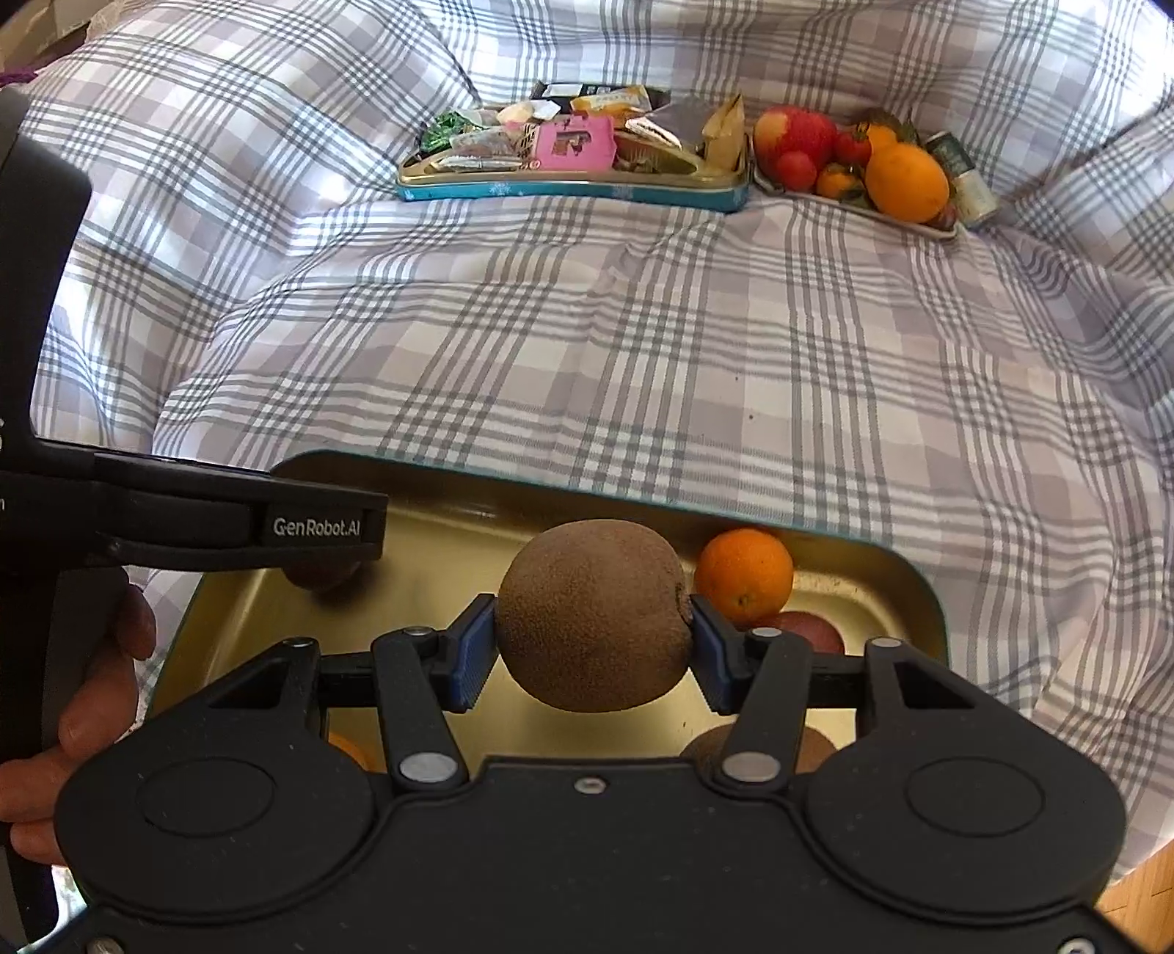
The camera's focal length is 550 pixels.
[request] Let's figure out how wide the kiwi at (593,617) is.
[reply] The width across the kiwi at (593,617) works out to 4.5 cm.
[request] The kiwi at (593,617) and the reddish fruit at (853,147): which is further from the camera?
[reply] Between the kiwi at (593,617) and the reddish fruit at (853,147), the greater distance from the camera belongs to the reddish fruit.
